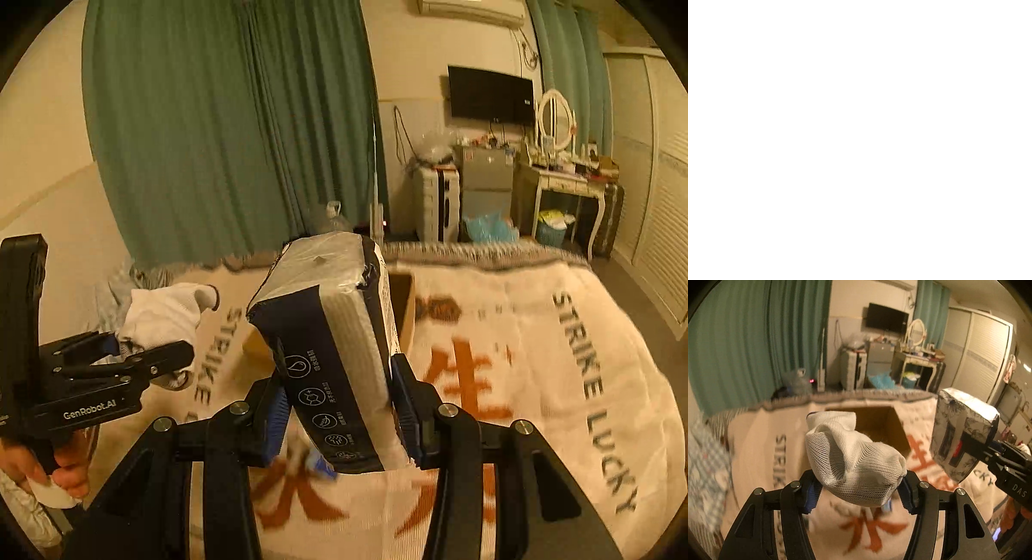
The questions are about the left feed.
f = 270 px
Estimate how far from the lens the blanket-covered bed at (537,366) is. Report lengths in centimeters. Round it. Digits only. 34
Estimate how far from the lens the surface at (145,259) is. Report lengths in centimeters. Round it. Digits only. 91
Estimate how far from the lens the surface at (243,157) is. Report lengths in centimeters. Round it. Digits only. 159
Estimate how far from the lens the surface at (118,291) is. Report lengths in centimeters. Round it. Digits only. 57
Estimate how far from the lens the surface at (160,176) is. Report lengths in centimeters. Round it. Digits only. 93
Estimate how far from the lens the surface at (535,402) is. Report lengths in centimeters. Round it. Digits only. 30
